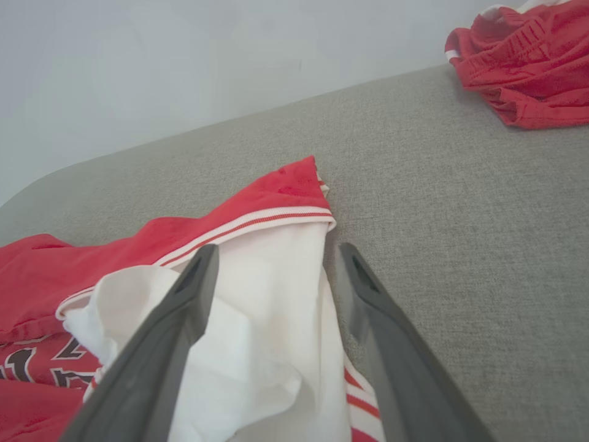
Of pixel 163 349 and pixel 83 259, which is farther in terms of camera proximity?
pixel 83 259

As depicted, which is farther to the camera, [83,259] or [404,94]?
[404,94]

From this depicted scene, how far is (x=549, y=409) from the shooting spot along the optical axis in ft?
0.324

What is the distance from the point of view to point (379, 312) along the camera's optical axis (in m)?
0.076

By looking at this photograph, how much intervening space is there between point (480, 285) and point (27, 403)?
250 millimetres

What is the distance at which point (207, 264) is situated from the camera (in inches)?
3.62

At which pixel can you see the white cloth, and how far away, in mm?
[276,319], 136 mm

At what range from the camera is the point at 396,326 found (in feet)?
0.234

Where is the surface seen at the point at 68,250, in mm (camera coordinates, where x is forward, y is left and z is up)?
(231, 180, -23)

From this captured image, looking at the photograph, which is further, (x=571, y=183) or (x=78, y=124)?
(x=78, y=124)

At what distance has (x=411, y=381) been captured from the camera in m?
0.061

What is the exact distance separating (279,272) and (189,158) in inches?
9.20

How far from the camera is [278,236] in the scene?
171mm

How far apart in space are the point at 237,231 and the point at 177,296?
86 mm

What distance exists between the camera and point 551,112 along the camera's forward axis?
187 mm

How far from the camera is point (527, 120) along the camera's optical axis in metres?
0.191

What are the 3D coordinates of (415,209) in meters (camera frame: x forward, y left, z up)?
(0.178, -0.070, 0.006)

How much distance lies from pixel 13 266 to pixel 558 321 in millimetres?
349
